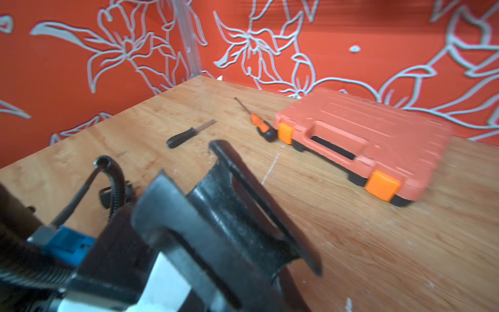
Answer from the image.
the orange tool case located at column 387, row 143 from gripper fingertips: 31 cm
